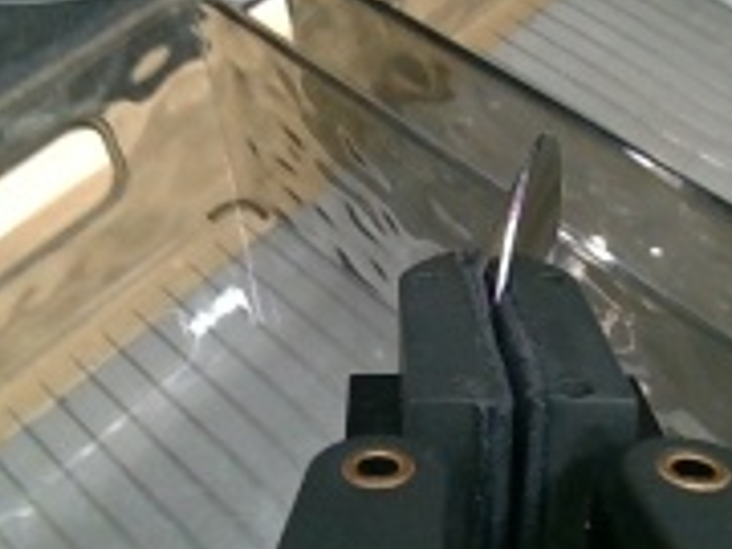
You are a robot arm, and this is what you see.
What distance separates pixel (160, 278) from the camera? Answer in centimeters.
~24.8 centimeters

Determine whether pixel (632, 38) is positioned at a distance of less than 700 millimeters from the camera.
Yes

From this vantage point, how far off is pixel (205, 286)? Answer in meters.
~0.248 meters

